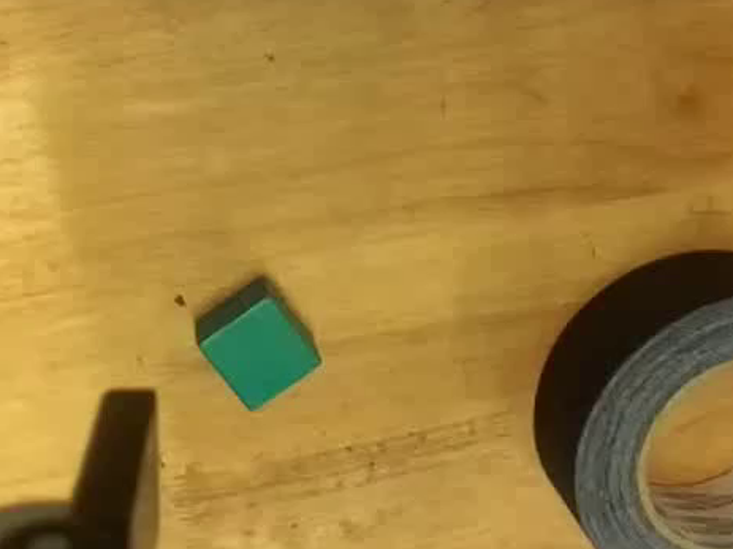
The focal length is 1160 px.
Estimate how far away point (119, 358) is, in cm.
43.6
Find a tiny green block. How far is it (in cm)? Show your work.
Pixel: (254, 340)
Endpoints: (224, 301), (289, 387)
Size in the image = √((289 − 224)² + (387 − 301)²) = 108 px
Real size ≈ 3.9 cm
Depth = focal length × real size / size in the image = 1160 × 3.9 / 108 = 41.9 cm
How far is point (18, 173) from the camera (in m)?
0.408
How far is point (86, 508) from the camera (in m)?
0.125
